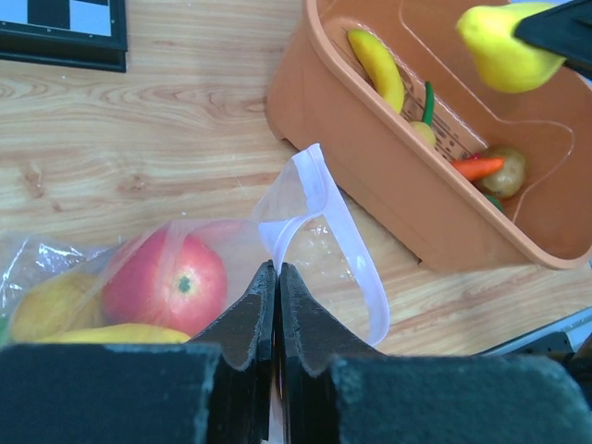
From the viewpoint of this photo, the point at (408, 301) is 49.9 cm away.
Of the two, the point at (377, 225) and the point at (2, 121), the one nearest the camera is the point at (2, 121).
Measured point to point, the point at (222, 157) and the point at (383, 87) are 22.1 cm apart.
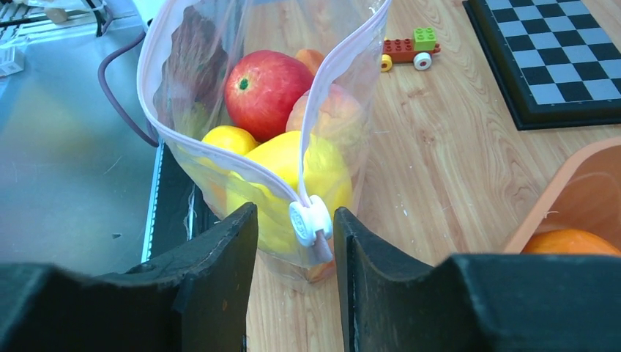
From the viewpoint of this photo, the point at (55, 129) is 54.9 cm away.
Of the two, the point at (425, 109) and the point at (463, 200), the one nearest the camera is the point at (463, 200).
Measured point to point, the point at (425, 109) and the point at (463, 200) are 15.8 cm apart.
